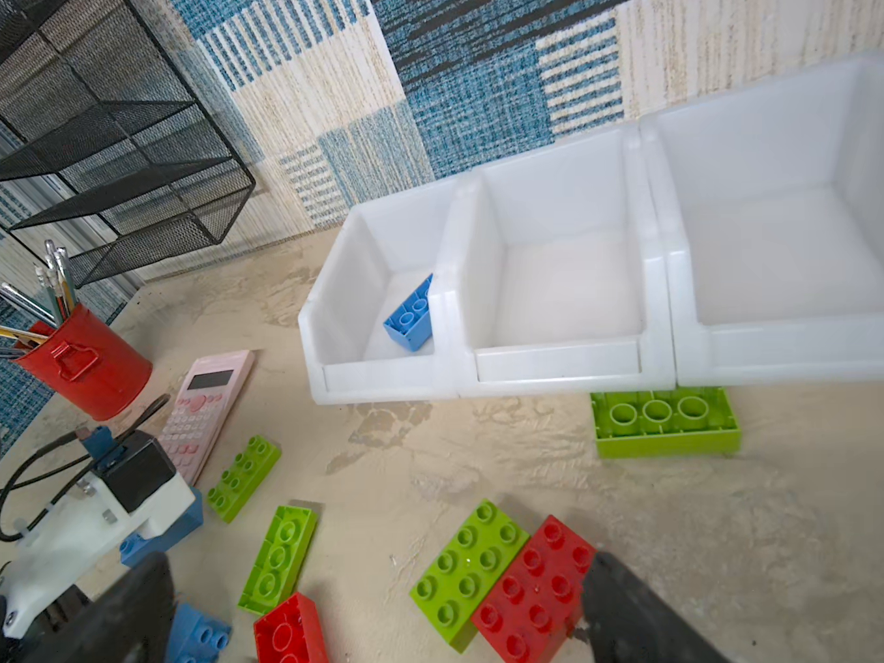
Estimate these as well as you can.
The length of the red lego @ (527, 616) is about 62 millimetres.
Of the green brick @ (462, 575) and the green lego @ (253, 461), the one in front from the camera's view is the green brick.
